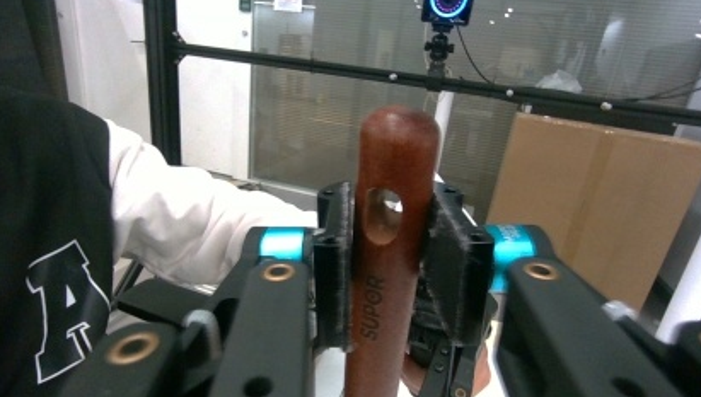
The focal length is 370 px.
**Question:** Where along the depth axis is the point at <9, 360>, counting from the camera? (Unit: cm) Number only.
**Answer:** 36.4

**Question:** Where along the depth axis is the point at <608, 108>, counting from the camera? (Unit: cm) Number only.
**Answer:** 98.4

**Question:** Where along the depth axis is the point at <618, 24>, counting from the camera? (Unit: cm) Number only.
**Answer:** 199.4

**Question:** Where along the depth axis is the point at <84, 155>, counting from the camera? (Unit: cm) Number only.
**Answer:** 42.1

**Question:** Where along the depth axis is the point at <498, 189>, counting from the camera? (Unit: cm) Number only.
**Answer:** 170.4

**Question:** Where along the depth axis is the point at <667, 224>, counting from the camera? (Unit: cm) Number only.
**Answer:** 155.0

